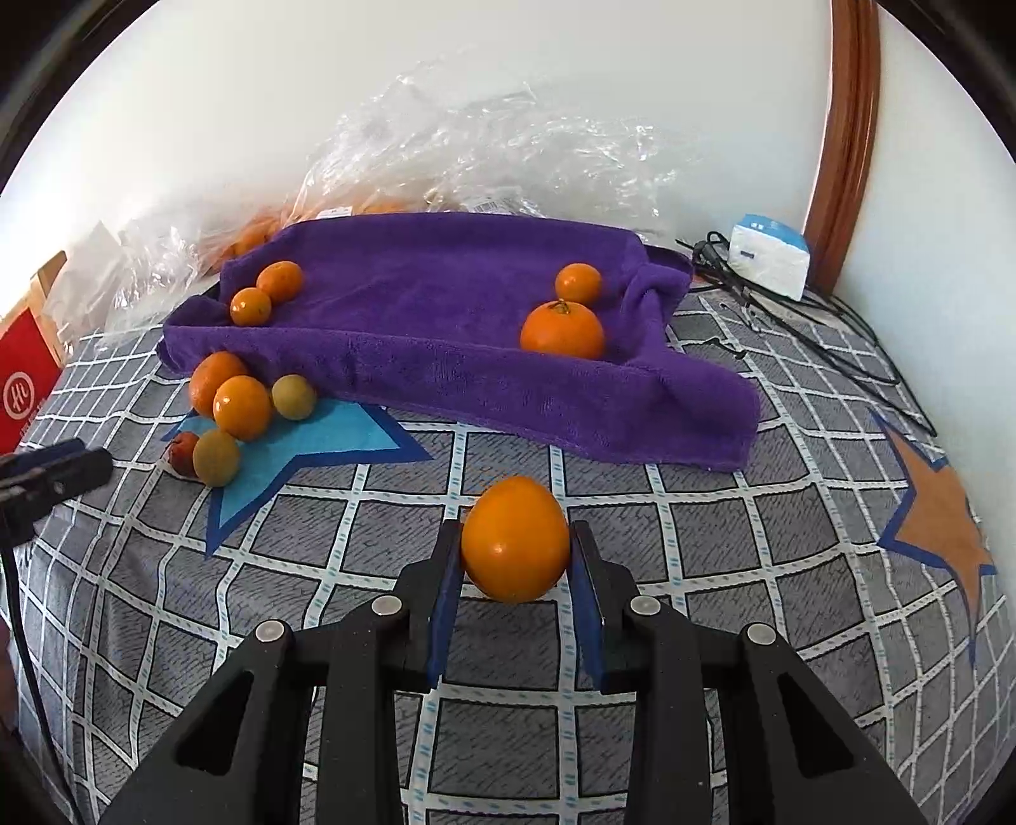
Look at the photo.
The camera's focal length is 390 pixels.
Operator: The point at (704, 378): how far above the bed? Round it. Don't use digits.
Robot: three centimetres
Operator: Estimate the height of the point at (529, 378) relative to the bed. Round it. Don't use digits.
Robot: three centimetres
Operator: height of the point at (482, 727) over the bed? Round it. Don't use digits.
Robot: zero centimetres
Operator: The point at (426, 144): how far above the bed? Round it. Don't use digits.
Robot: ten centimetres
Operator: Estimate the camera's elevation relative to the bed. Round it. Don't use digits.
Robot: thirteen centimetres
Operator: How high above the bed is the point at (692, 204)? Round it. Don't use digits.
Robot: four centimetres
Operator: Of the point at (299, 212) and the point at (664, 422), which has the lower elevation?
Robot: the point at (664, 422)
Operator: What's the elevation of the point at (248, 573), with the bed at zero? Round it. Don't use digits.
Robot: zero centimetres
